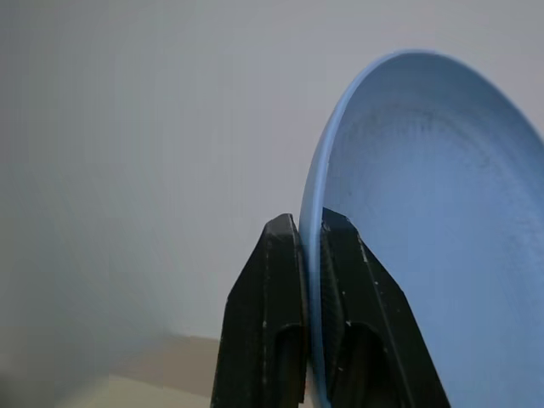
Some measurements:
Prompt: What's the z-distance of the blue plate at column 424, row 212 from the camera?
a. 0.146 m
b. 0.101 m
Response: a

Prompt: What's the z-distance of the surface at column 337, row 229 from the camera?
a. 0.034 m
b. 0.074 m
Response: b

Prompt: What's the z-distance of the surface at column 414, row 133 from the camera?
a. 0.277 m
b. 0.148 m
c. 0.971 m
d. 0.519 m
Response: b

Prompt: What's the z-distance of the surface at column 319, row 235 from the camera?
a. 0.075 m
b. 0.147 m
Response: a

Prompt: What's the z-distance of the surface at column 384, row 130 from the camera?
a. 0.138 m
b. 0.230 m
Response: a

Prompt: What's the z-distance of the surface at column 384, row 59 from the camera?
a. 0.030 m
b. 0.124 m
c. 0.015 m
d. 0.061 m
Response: b

